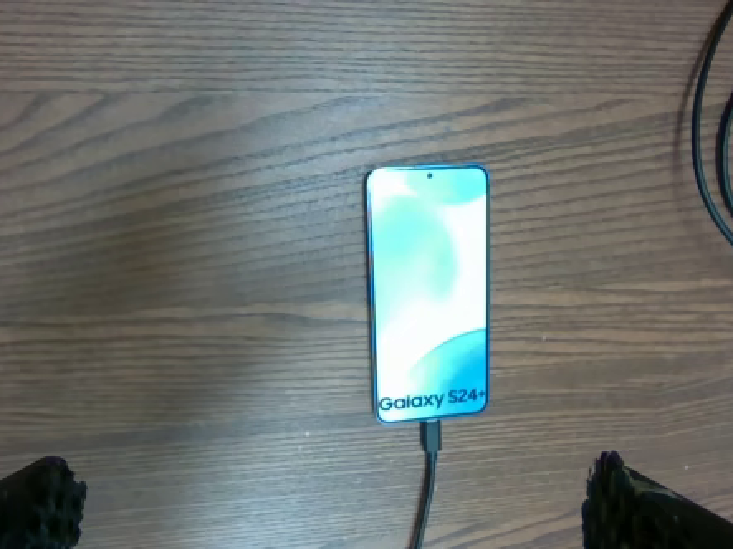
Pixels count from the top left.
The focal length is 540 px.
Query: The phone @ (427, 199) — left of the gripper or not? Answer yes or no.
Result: No
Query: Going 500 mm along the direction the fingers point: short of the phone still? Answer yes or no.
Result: No
